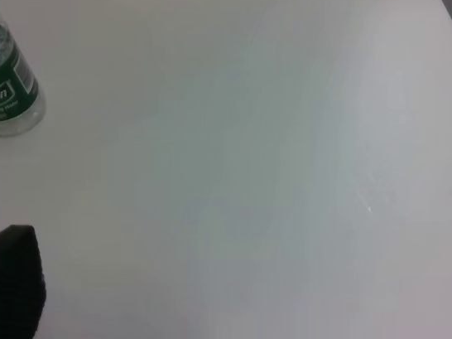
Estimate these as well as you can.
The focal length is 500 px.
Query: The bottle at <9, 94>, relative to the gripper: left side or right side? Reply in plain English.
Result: That's left.
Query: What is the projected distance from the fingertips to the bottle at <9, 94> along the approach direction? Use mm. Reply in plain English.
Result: About 252 millimetres.
